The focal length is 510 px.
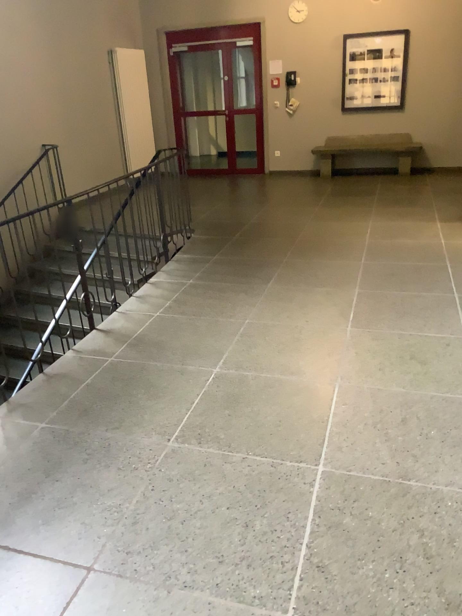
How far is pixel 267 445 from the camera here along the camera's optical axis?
229cm

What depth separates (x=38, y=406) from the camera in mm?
2672

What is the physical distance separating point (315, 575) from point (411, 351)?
5.44ft

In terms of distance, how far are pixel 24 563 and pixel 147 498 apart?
0.48 meters

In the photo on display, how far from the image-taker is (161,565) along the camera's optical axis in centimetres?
174

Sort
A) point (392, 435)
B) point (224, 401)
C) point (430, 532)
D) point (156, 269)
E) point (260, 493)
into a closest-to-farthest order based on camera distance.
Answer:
point (430, 532)
point (260, 493)
point (392, 435)
point (224, 401)
point (156, 269)

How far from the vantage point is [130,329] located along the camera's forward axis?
3488 mm

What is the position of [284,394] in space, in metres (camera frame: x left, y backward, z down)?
(-0.28, -2.66, 0.49)

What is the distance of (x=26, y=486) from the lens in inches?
84.1

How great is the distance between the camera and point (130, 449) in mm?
2318

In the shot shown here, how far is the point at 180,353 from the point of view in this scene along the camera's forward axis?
3139 millimetres

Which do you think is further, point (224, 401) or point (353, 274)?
point (353, 274)

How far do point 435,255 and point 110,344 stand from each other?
9.74ft

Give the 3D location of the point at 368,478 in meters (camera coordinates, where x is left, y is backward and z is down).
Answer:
(-0.56, -2.05, 0.71)

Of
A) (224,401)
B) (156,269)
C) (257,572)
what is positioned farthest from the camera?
(156,269)

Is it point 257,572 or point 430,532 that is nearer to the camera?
point 257,572

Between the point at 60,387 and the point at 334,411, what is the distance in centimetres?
150

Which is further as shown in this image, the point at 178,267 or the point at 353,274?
the point at 178,267

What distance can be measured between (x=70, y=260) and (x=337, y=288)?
199 cm

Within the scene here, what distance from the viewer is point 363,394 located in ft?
8.56

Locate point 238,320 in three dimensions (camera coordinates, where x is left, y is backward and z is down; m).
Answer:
(-0.06, -3.53, 0.13)

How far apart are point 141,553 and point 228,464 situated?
1.76ft

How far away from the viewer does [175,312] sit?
3713 mm
